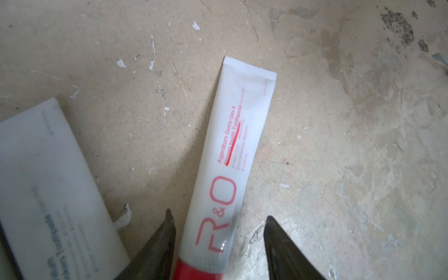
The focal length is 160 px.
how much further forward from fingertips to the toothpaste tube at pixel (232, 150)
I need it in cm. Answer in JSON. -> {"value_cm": 3.2}
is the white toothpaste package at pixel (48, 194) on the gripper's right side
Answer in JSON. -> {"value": false}
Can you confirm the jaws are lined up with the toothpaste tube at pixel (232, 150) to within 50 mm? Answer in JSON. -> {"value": true}
